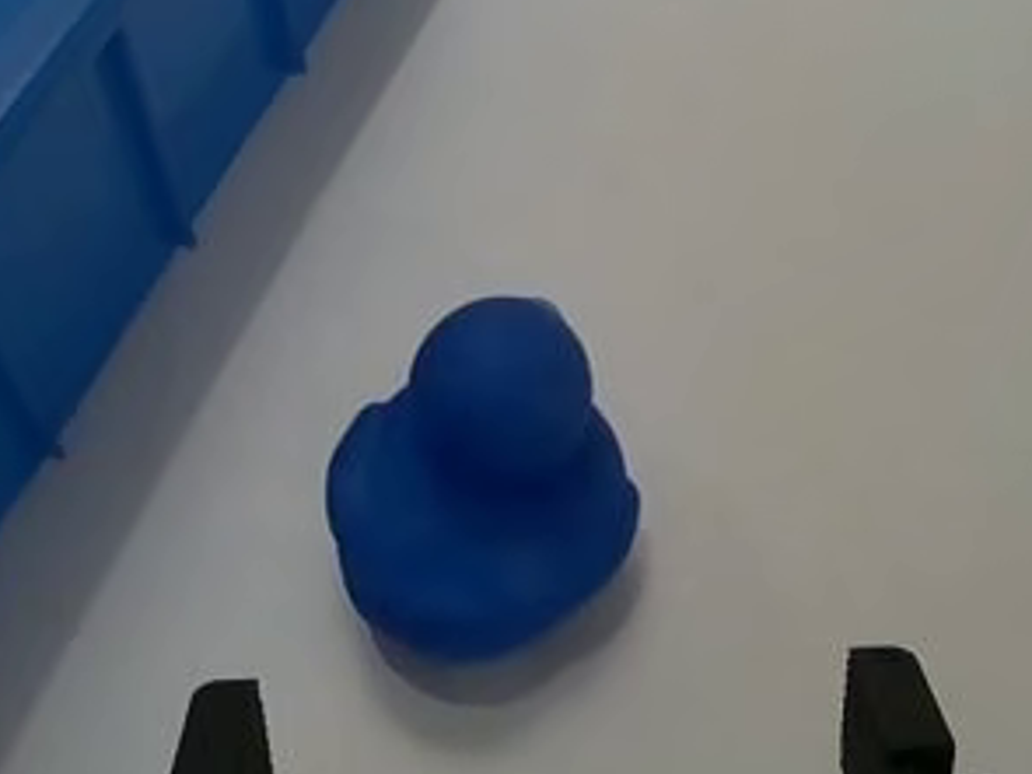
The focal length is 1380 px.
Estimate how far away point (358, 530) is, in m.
0.203
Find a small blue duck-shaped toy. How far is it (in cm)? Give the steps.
Location: (491, 499)
Edges: (418, 349), (531, 643)
Apparent span = sqrt((531 - 418)^2 + (643 - 349)^2) = 315 px
Real span ≈ 4.6 cm
Depth = focal length * real span / apparent span = 1380 * 4.6 / 315 = 20.2 cm
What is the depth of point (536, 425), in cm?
19.2
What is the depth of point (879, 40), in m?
0.297
